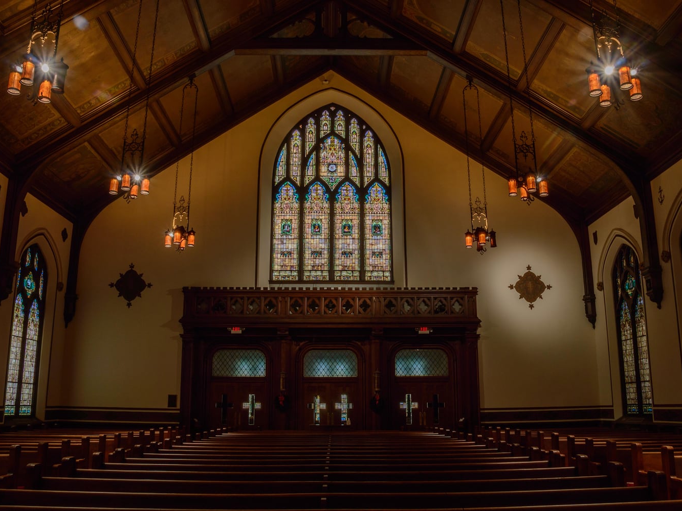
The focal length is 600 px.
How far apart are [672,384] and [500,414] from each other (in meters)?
4.30

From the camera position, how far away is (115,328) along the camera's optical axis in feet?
50.6

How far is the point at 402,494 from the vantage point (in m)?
3.69

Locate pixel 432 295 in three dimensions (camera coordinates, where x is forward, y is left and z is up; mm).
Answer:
(15493, -2340, -1033)

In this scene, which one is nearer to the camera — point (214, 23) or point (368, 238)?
point (214, 23)

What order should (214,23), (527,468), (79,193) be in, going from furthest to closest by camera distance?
1. (79,193)
2. (214,23)
3. (527,468)

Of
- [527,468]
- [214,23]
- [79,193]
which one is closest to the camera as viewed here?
[527,468]

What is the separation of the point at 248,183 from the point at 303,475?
41.3 feet

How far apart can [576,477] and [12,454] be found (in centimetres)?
422

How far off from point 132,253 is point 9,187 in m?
3.88

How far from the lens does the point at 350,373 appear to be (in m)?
15.5

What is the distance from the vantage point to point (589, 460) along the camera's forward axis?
4635 mm

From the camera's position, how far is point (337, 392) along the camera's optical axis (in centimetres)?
1527

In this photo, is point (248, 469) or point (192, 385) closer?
point (248, 469)

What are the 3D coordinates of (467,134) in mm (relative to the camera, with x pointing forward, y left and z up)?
(16570, -3484, 3339)

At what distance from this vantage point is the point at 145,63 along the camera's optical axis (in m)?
12.8

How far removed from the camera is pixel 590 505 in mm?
3257

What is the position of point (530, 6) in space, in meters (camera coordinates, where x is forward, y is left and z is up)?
(11.15, -3.50, 4.60)

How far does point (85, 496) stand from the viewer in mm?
3662

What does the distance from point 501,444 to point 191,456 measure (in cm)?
356

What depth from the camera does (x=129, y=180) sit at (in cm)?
1062

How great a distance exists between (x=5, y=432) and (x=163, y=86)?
26.3 feet
